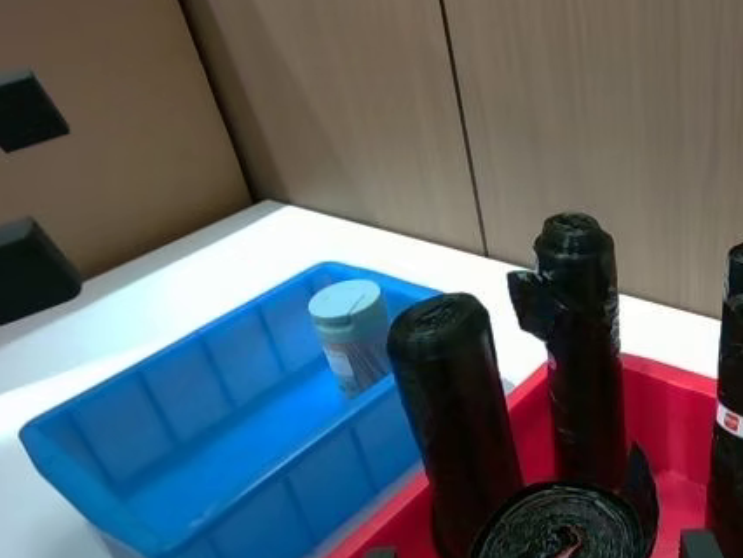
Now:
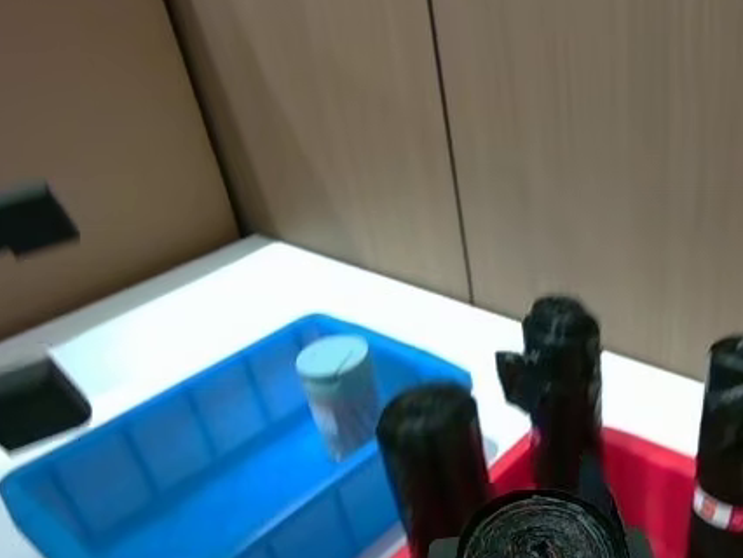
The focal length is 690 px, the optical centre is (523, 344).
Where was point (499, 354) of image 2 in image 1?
[511, 275]
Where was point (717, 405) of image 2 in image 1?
[737, 307]
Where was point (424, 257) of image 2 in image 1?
[436, 208]
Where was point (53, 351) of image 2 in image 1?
[77, 314]
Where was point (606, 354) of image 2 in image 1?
[622, 289]
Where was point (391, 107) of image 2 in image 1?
[396, 52]
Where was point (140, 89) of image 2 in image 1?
[145, 51]
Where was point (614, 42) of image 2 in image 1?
out of view
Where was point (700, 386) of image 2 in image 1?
[720, 323]
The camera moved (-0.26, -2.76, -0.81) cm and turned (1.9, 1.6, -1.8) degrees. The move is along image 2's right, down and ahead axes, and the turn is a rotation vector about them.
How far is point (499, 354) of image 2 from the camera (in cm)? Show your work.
In image 1: (511, 275)
Lens distortion: small
Corrected for the turn = (511, 275) rotated by (-1.9, -1.6, 1.8) degrees = (494, 297)
Disparity in y = 297 - 354 = -57 px
Pixels from centre = 297 - 344 = -47 px
Depth = (focal length × move down - pixels from centre × move ahead) / disparity = (690 × (-2.76) - (-47) × (-0.81)) / (-57) = (-1904.4 - 38.07) / (-57) = -1942.47 / (-57) = 34.1 cm
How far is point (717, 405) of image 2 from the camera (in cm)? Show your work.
In image 1: (737, 307)
Lens distortion: small
Corrected for the turn = (737, 307) rotated by (-1.9, -1.6, 1.8) degrees = (717, 336)
Disparity in y = 336 - 405 = -69 px
Pixels from centre = 336 - 344 = -8 px
Depth = (focal length × move down - pixels from centre × move ahead) / disparity = (690 × (-2.76) - (-8) × (-0.81)) / (-69) = (-1904.4 - 6.48) / (-69) = -1910.88 / (-69) = 27.7 cm
